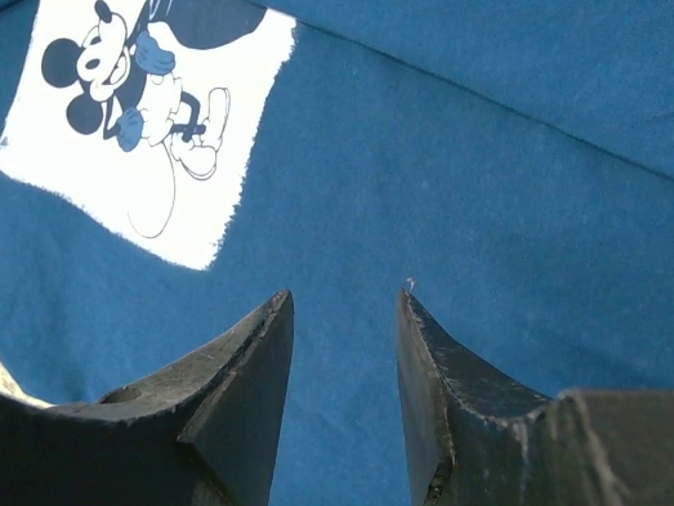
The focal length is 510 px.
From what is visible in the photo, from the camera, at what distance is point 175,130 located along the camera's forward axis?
273mm

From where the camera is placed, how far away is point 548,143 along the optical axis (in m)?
0.19

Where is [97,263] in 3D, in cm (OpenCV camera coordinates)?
(-14.2, 0.6, 30.6)

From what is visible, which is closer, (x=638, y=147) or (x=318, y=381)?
(x=638, y=147)

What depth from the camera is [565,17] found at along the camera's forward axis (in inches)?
7.16

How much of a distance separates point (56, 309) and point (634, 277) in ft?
1.05

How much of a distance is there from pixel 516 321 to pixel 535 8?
4.82 inches

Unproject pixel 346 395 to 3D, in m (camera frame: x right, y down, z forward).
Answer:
(0.004, 0.067, 0.239)

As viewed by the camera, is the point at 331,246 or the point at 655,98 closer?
the point at 655,98

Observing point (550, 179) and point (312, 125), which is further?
point (312, 125)

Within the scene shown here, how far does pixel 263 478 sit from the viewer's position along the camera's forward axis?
11.0cm

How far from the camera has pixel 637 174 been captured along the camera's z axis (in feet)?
0.59

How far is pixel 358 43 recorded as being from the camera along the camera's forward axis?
0.22 meters

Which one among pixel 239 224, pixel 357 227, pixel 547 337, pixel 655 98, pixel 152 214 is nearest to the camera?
pixel 655 98

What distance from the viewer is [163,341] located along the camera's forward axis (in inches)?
11.39

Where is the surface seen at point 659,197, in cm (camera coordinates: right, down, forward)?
(11.7, -2.0, 17.7)

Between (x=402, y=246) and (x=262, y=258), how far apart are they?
7.4cm

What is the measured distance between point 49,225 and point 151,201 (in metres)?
0.09

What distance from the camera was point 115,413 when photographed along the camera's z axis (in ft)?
0.21

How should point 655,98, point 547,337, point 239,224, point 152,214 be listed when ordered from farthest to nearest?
point 152,214
point 239,224
point 547,337
point 655,98

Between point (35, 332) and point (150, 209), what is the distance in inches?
4.96

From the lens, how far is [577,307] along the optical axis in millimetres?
192

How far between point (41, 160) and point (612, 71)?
0.32m
